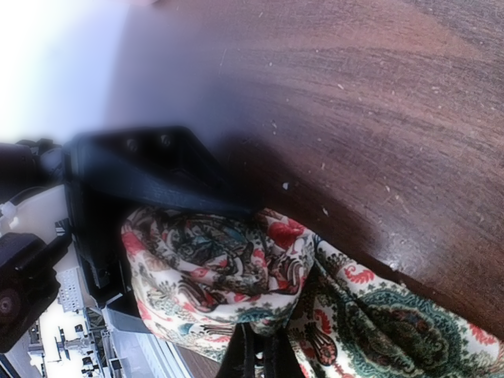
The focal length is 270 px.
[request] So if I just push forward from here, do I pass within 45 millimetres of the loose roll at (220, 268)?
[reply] yes
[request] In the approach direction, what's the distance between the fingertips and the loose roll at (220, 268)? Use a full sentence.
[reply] The approach-axis offset between the TCP and the loose roll at (220, 268) is 11 millimetres.
